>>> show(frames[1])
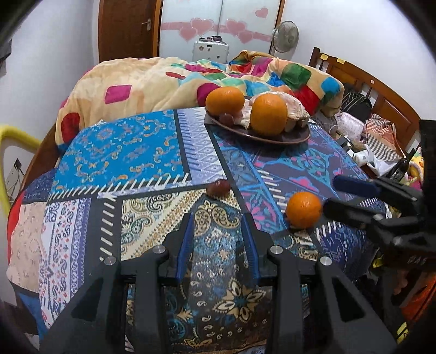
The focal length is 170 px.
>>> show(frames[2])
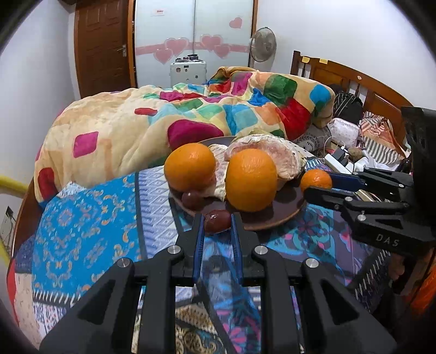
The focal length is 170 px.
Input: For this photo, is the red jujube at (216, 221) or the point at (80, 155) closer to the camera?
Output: The red jujube at (216, 221)
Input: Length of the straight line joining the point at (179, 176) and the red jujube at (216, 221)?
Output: 7.6 cm
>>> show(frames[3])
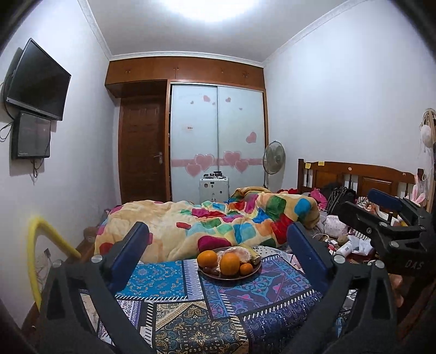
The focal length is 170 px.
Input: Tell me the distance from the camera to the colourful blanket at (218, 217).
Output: 102.2 cm
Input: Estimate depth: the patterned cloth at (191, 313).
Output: 27.5 cm
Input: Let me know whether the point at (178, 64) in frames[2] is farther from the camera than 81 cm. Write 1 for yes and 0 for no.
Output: 1
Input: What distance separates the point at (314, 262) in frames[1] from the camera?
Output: 6.6 cm
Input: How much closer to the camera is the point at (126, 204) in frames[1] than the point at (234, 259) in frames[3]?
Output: 26.2 cm
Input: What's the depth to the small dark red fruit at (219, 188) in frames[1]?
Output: 16.9 cm
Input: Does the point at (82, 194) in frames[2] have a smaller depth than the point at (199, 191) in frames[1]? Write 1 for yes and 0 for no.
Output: 0
